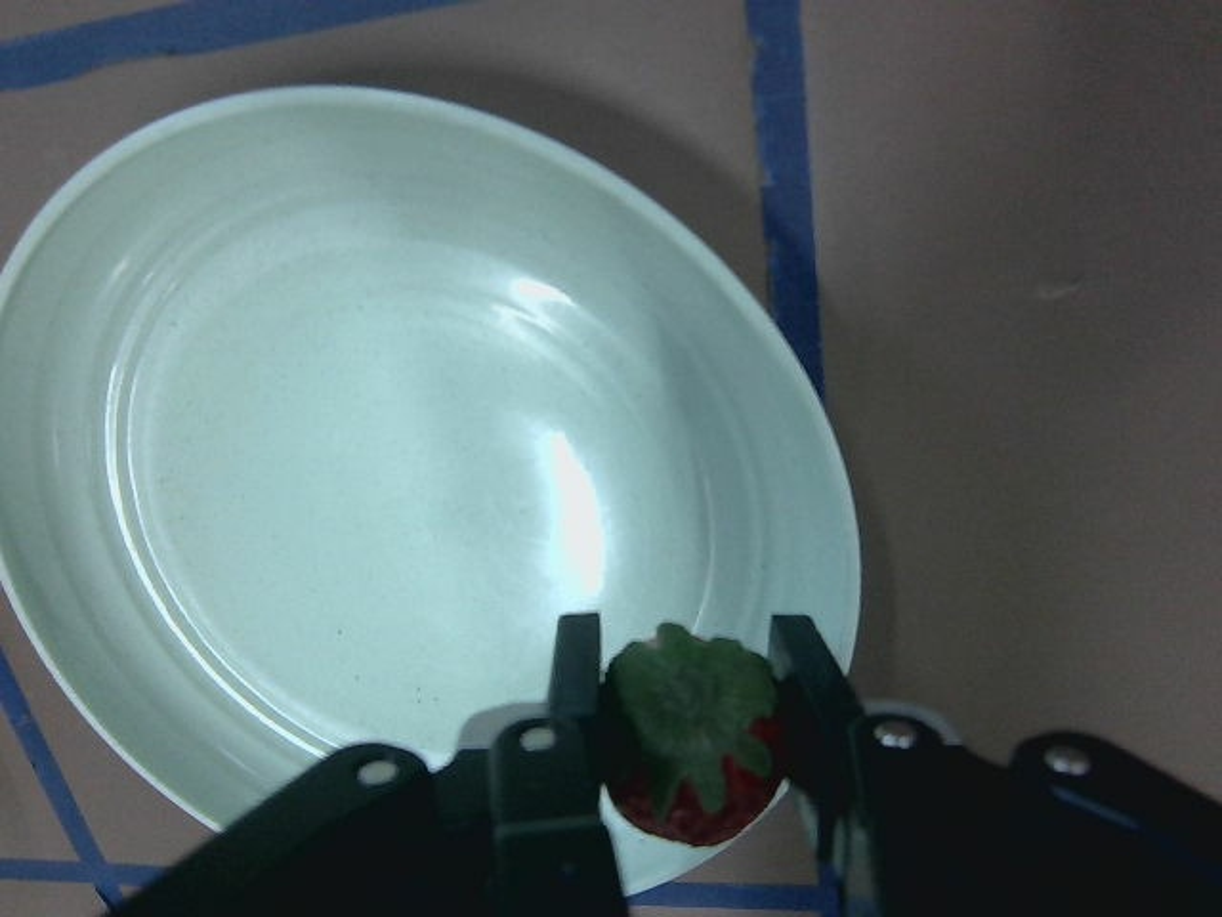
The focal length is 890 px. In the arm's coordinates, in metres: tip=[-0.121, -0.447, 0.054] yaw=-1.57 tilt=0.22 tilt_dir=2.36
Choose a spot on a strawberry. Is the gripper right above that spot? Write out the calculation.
Strawberry: pixel (692, 755)
Where the gripper would land: (690, 671)
Error right in the image ≈ 0.003 m
Error up in the image ≈ 0.004 m
Image right, in the arm's axes = (cos(yaw), sin(yaw)) = (cos(-1.57), sin(-1.57)) = (0.001, -1.000)
Image up, in the arm's axes = (-sin(yaw), cos(yaw)) = (1.000, 0.001)
Move = error right · image right + error up · image up = 0.003 · (0.001, -1.000) + 0.004 · (1.000, 0.001) = (0.004, -0.003) m
Target = tip + move = (-0.121, -0.447) + (0.004, -0.003) = (-0.117, -0.450) m
Distance to move = √(0.004² + (-0.003)²) = 0.005 m
Lined up (within 0.02 m)? 0.005 < 0.02, so yes
